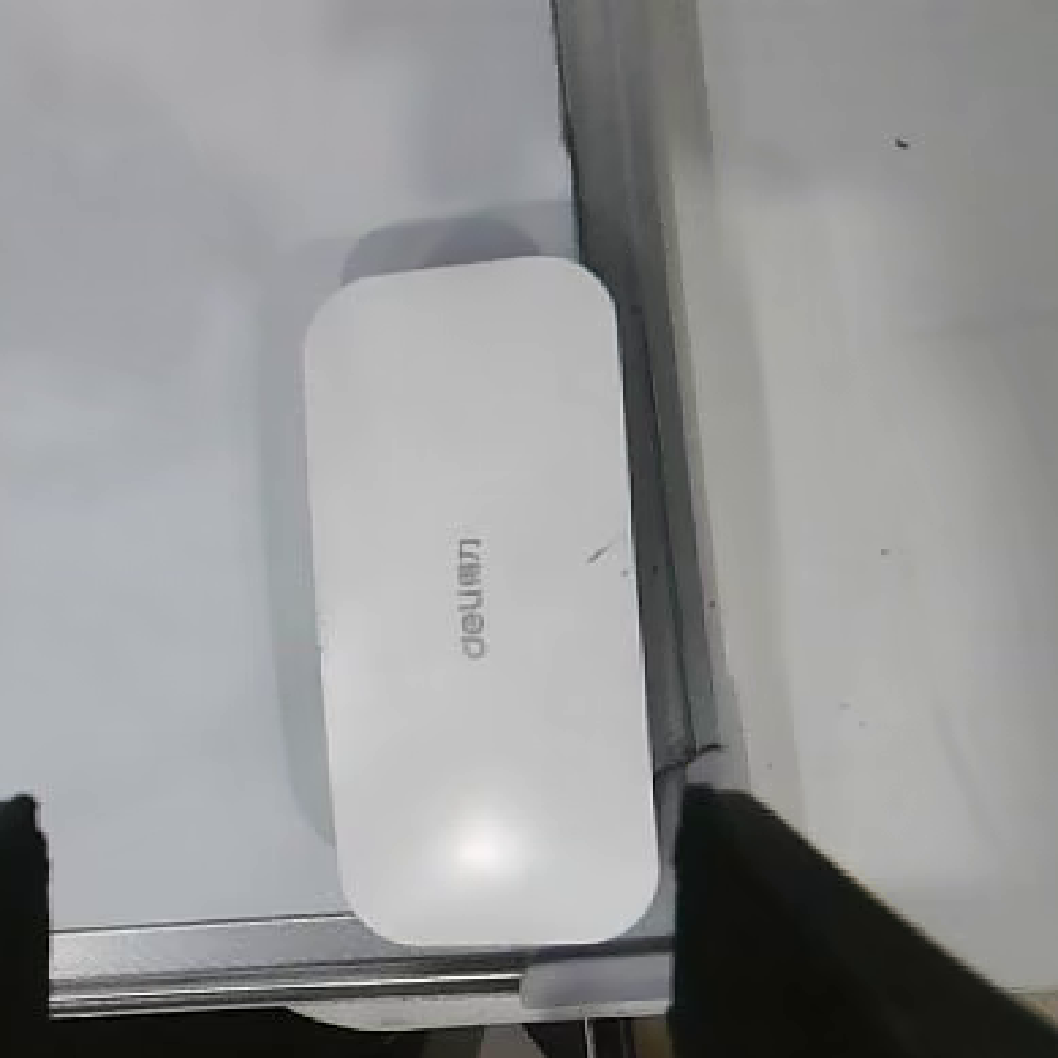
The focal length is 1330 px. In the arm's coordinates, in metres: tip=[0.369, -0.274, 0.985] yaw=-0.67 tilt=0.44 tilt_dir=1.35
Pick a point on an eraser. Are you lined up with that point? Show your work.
Eraser: pixel (480, 602)
Going straight down, the gripper lands at: (483, 706)
Offset right in the image ≈ -0.001 m
Offset up in the image ≈ 0.021 m
Image right, in the arm's axes = (cos(yaw), sin(yaw)) = (cos(-0.67), sin(-0.67)) = (0.784, -0.621)
Image up, in the arm's axes = (-sin(yaw), cos(yaw)) = (0.621, 0.784)
Move = offset right × image right + offset up × image up = -0.001 × (0.784, -0.621) + 0.021 × (0.621, 0.784) = (0.012, 0.017) m
New position = tip + move = (0.369, -0.274) + (0.012, 0.017) = (0.381, -0.257) m
Distance to move = √(0.012² + 0.017²) = 0.021 m
Lined up (within 0.02 m)? 0.021 ≥ 0.02, so no
